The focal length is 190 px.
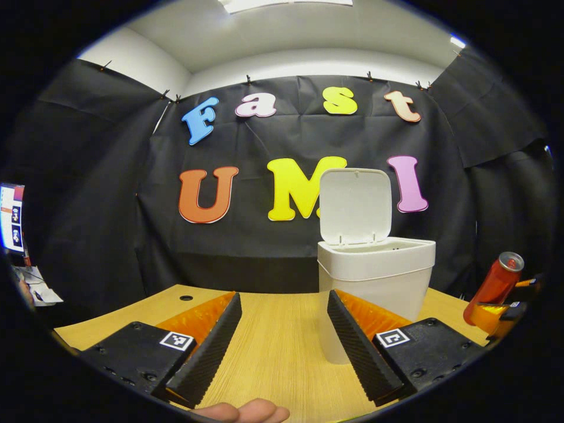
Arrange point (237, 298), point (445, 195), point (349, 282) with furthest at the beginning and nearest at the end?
point (445, 195), point (349, 282), point (237, 298)

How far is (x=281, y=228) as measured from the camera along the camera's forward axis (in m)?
0.746

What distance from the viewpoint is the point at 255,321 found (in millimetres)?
431

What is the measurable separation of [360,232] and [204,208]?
641mm

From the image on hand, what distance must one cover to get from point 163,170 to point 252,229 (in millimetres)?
570

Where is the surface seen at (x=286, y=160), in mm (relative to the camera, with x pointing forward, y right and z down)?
(780, 21, -252)

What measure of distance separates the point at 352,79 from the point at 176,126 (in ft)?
3.681

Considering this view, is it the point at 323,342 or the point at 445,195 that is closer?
the point at 323,342

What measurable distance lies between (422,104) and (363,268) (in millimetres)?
1226

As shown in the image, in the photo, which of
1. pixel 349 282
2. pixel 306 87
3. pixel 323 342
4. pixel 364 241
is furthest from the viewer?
pixel 306 87

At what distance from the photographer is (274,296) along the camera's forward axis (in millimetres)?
617

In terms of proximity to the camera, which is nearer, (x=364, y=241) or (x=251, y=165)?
(x=364, y=241)

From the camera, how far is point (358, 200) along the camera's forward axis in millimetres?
407

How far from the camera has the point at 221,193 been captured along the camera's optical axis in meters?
0.781

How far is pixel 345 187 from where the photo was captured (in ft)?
1.344

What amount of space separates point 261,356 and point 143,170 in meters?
1.038

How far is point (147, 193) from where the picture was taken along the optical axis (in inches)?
29.77

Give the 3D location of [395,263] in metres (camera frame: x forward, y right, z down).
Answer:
(0.224, 0.163, 0.084)

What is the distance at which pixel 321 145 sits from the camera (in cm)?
78.9

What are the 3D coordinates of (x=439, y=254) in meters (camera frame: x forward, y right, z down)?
(0.625, 0.735, 0.222)

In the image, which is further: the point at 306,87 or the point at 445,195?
the point at 306,87

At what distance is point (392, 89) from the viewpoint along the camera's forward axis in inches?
31.19

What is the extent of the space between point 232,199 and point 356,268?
2.095ft
